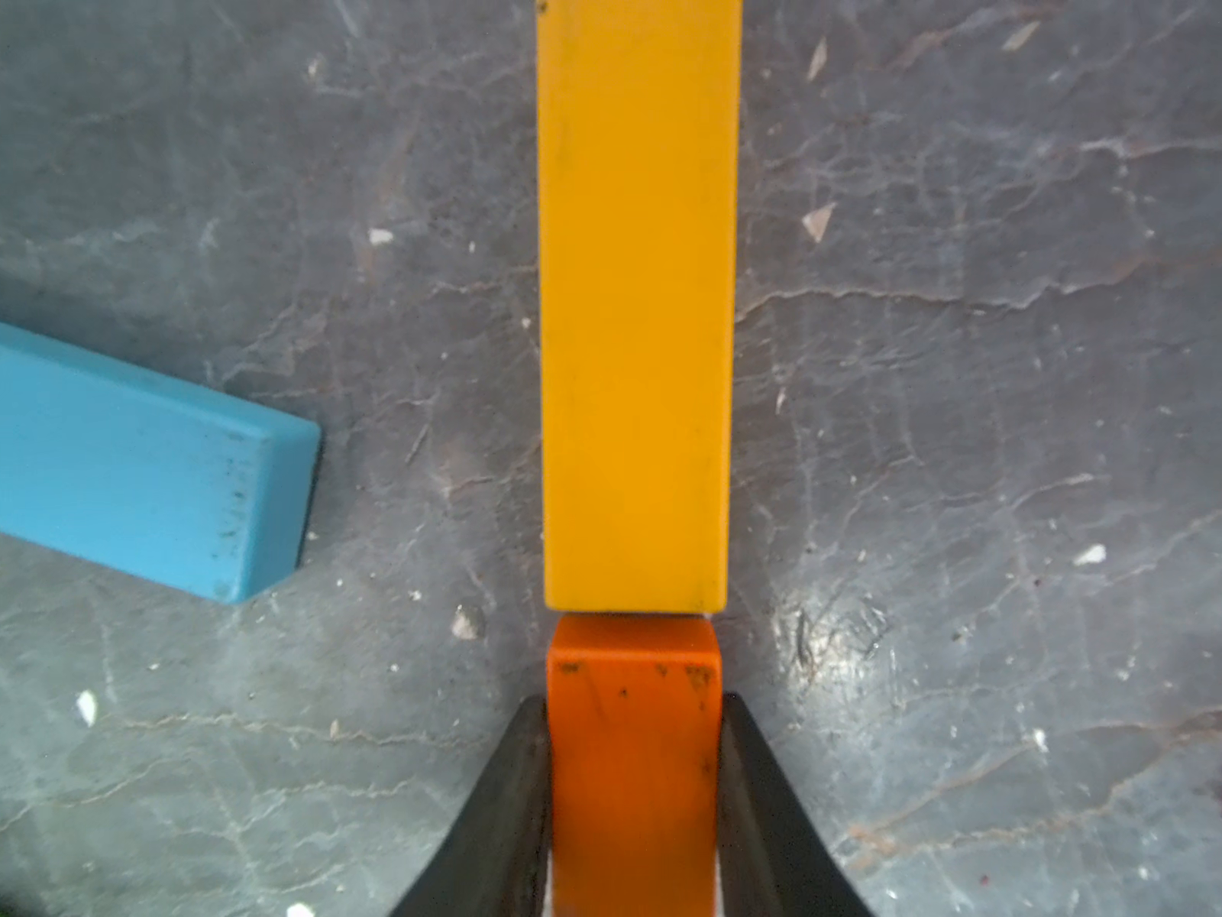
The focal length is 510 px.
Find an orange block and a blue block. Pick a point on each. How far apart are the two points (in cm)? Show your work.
Orange block: pixel (630, 670), depth ≈ 8.1 cm
Blue block: pixel (101, 460), depth ≈ 8.4 cm
Offset in the image plane ≈ 9.2 cm
Depth offset = 8.4 - 8.1 = 0.3 cm
Straight-line distance = √(offset in the image plane² + depth offset²) = √(9.2² + 0.3²) = 9.2 cm
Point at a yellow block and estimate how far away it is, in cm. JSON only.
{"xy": [635, 62], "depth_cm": 7.3}
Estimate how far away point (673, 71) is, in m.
0.073
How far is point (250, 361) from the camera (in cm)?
9.6
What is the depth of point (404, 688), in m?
0.102
